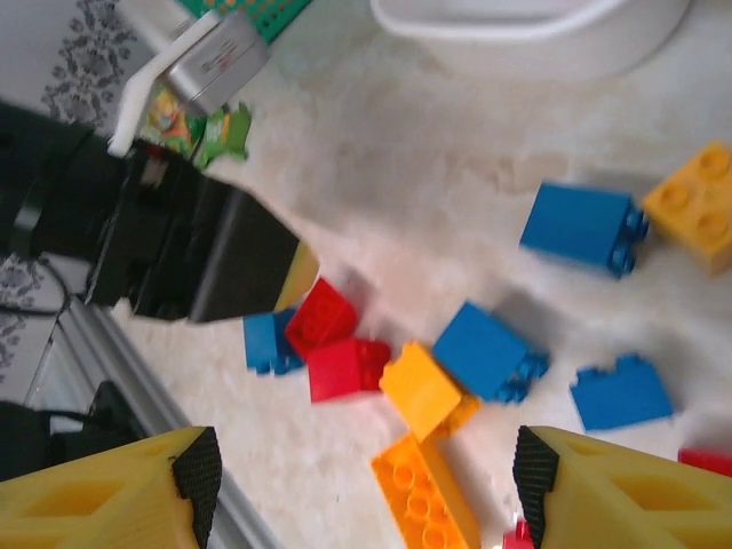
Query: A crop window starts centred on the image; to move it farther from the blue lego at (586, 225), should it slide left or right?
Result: left
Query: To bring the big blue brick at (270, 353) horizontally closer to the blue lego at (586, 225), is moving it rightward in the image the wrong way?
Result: no
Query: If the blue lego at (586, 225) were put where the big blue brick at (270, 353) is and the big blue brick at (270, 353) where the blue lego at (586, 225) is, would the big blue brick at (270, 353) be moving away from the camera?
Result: no
